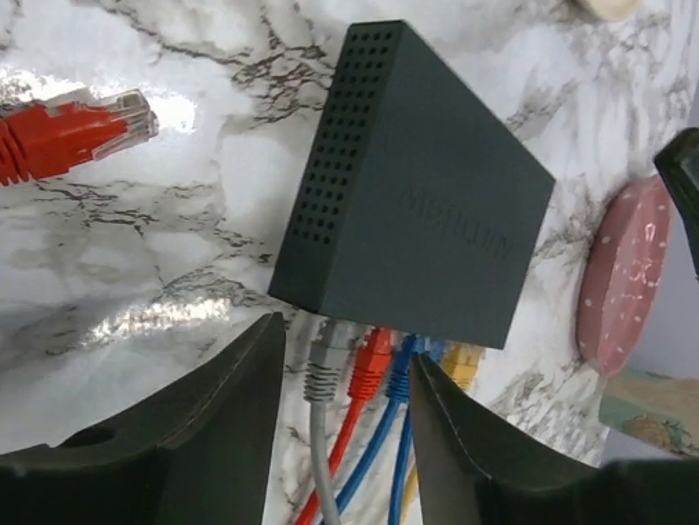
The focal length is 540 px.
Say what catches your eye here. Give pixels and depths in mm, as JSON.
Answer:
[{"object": "grey plug", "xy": [323, 372], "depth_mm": 197}, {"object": "switch", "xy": [419, 191], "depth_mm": 202}]

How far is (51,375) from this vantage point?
141mm

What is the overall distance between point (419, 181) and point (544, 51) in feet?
0.537

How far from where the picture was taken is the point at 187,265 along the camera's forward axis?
165 millimetres

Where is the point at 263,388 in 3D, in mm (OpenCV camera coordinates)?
(-19, 29, 121)

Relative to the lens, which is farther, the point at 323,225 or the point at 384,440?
the point at 384,440

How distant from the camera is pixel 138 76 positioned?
14.3 cm

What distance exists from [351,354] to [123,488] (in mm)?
178

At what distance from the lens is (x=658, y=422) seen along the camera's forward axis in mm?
565

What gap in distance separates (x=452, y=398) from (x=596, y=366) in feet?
1.419

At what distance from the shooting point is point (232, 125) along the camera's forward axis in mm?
167

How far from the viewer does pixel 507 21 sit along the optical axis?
272mm

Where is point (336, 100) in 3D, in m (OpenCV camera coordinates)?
(-0.004, -0.055, 0.189)

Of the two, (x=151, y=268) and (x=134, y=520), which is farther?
(x=151, y=268)

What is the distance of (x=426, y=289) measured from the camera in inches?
8.67

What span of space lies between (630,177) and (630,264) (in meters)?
0.094

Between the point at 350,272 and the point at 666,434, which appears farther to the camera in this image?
the point at 666,434

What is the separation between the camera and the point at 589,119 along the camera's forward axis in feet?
1.256
